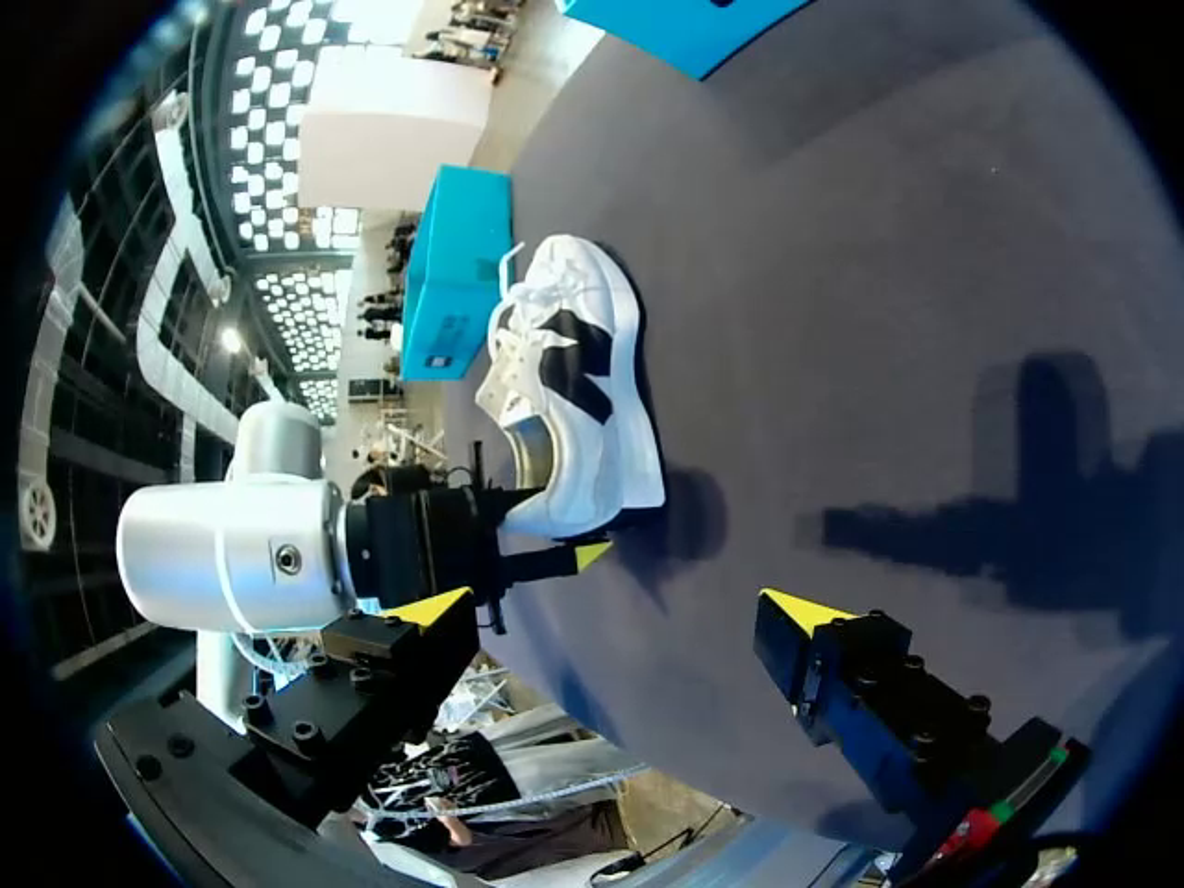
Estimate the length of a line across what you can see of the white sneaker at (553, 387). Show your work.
Physical size: about 13.4 cm
Edges: (477, 398), (635, 376)
Size in the image = sqrt((635 - 477)^2 + (398 - 376)^2) = 160 px
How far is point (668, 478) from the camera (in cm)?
30.1
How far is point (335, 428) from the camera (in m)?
6.04
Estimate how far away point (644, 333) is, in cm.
31.4
